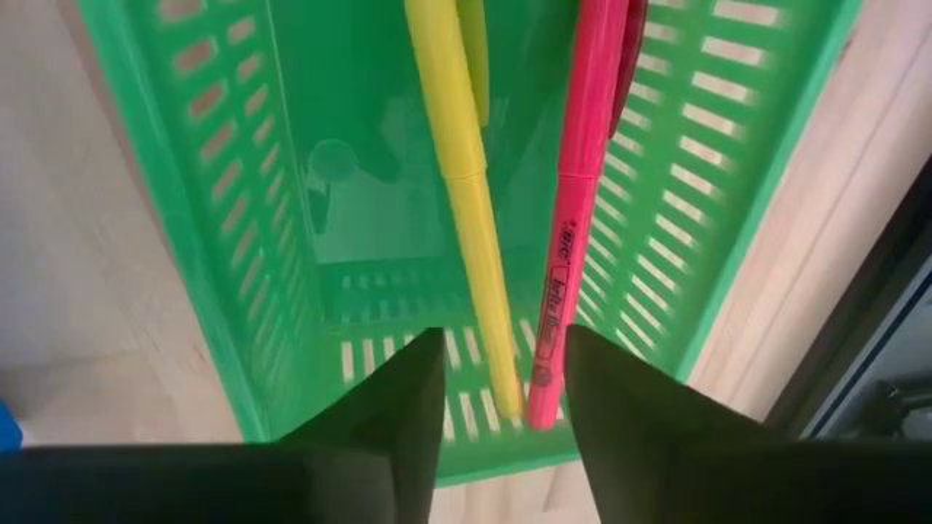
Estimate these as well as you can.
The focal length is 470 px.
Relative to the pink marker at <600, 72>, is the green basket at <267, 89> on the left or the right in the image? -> left
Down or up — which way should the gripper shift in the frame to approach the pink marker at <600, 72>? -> up
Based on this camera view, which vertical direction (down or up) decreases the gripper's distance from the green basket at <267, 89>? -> up
